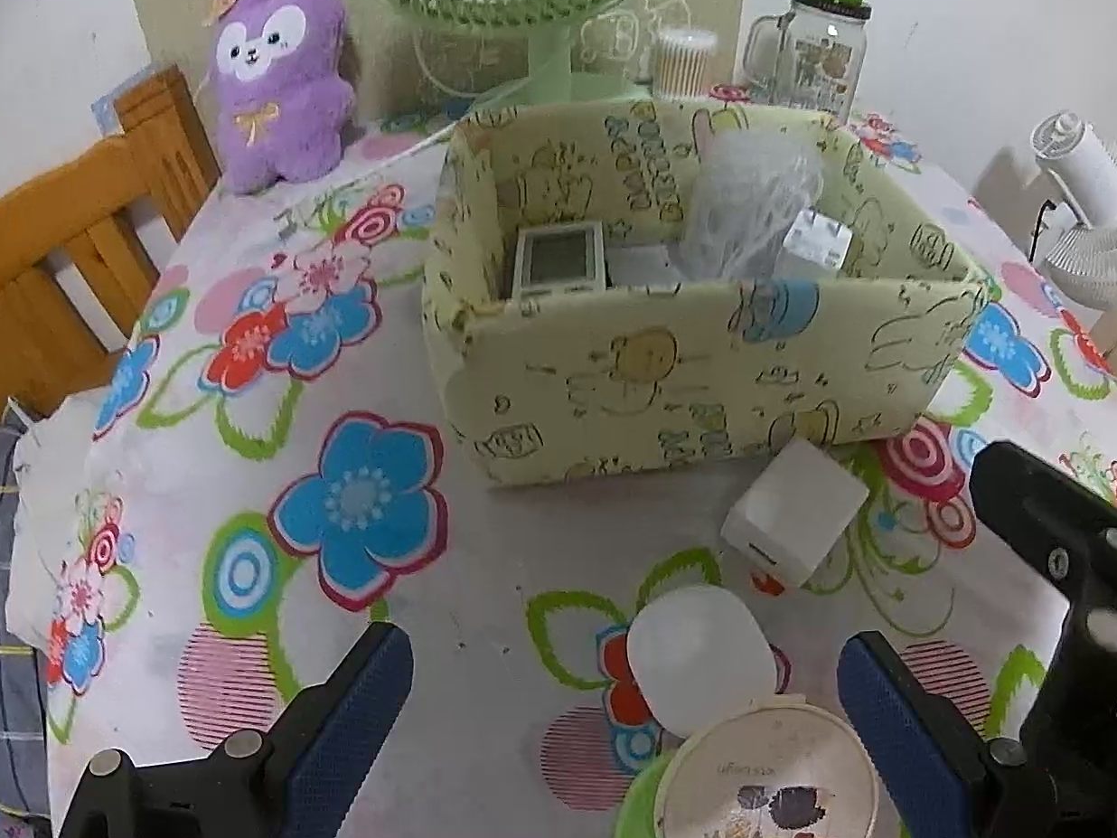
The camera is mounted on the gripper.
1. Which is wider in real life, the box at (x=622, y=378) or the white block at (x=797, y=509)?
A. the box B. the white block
A
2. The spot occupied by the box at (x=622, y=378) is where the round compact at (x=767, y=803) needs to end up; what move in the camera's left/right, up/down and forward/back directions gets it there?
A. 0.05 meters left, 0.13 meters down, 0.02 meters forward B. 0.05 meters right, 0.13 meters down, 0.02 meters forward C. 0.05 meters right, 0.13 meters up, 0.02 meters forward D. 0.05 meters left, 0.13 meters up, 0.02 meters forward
D
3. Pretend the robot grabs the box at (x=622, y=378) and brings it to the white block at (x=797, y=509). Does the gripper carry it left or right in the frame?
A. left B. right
B
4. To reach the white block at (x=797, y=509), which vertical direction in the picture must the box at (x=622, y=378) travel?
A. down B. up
A
